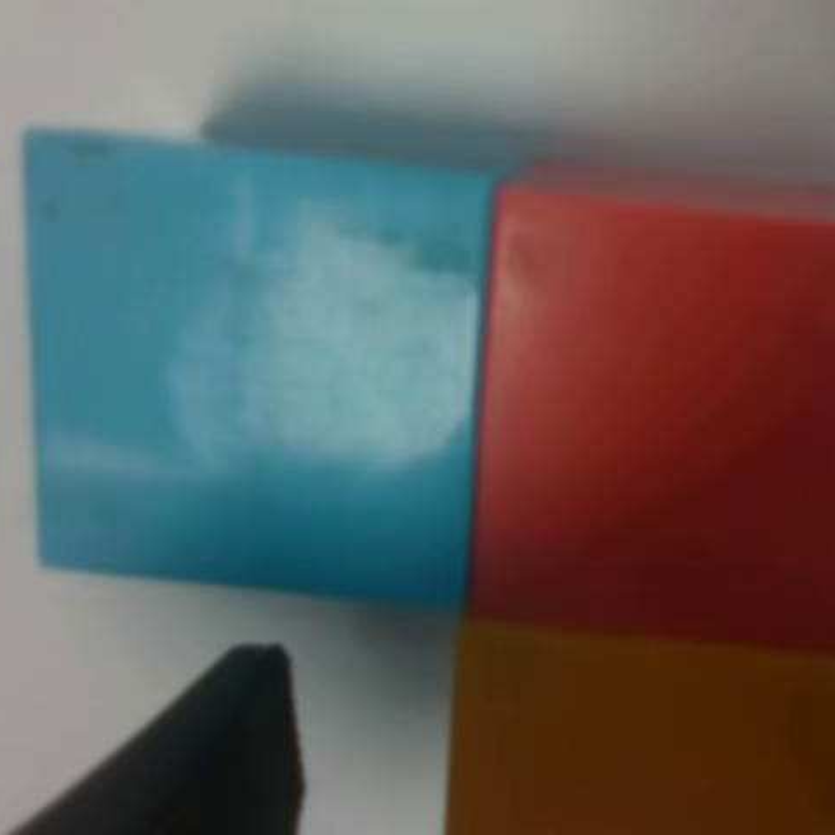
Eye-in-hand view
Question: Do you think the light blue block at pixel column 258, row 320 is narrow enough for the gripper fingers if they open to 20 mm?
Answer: no

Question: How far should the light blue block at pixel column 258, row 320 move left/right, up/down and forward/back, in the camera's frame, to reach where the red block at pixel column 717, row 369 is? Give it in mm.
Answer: 40 mm right, 4 mm down and 1 mm back

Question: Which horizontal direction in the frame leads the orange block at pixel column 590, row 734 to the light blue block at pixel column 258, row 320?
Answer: left

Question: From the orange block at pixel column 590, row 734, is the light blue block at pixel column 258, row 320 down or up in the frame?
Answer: up

